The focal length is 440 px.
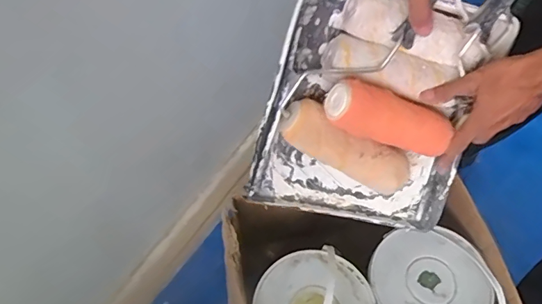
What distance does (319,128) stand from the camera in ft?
1.67

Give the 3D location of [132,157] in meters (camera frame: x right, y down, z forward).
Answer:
(-0.212, 0.008, 0.673)

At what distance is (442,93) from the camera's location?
20.99 inches

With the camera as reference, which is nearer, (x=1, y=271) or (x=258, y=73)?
(x=1, y=271)

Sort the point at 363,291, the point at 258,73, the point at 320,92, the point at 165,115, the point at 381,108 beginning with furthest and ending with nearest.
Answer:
the point at 258,73 → the point at 165,115 → the point at 363,291 → the point at 320,92 → the point at 381,108

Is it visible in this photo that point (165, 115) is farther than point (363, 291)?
Yes

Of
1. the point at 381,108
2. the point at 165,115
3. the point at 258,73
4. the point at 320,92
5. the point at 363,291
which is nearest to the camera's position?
the point at 381,108

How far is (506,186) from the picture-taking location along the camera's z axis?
936 millimetres

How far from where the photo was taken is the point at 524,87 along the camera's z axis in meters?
0.45

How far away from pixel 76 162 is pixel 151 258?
1.149 feet

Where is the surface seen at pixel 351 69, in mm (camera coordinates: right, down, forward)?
(92, -96, 506)

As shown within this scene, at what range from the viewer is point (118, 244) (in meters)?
0.76

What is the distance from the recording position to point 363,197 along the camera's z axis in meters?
0.62

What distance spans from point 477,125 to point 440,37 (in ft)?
0.38

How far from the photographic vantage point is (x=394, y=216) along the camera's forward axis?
63.0 centimetres

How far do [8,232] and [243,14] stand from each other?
46.6 centimetres

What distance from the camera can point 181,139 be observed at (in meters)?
0.75

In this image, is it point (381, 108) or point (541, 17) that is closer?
point (381, 108)

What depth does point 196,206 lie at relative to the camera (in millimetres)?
934

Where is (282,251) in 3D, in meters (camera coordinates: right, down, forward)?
(0.023, 0.198, 0.874)

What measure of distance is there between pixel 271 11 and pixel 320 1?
24.9 centimetres

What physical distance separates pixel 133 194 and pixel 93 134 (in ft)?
0.55

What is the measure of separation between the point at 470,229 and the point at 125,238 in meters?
0.57
